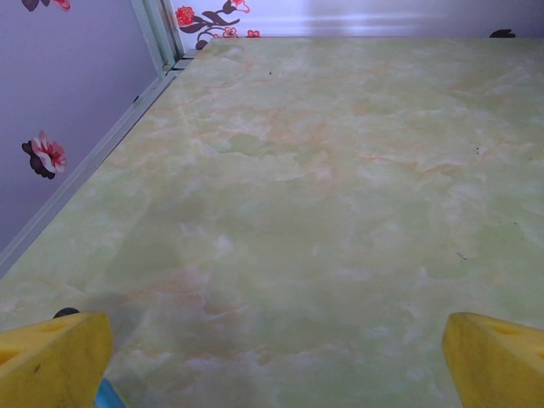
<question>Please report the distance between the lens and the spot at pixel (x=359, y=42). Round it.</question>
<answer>~38 cm</answer>
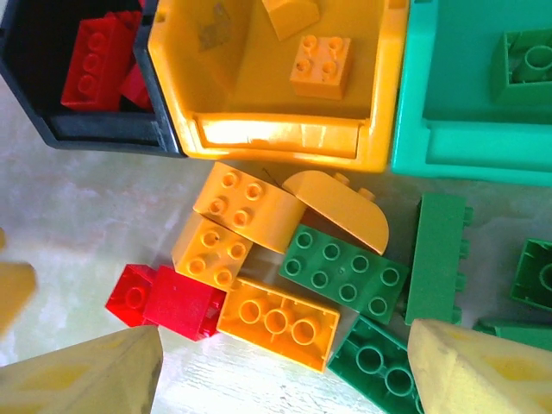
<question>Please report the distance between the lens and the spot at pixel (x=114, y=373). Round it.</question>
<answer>~7 cm</answer>
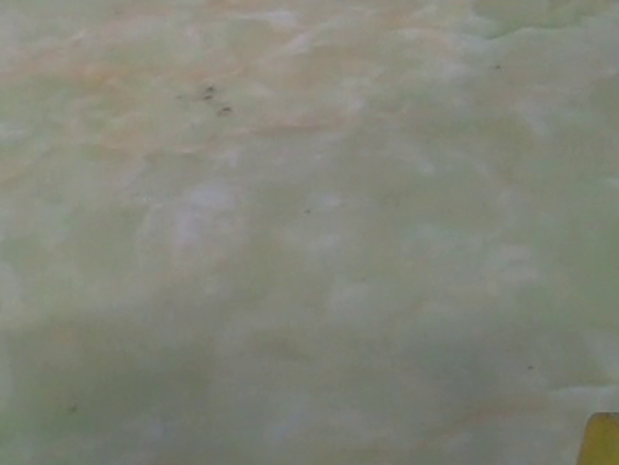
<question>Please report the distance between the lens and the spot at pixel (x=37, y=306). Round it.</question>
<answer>~18 cm</answer>
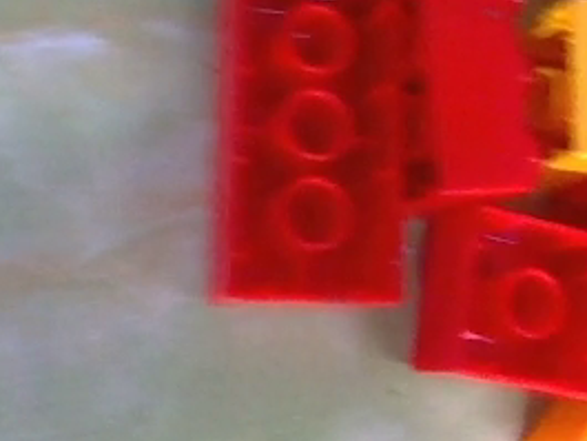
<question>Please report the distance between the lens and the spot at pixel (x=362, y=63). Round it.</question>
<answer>~16 cm</answer>
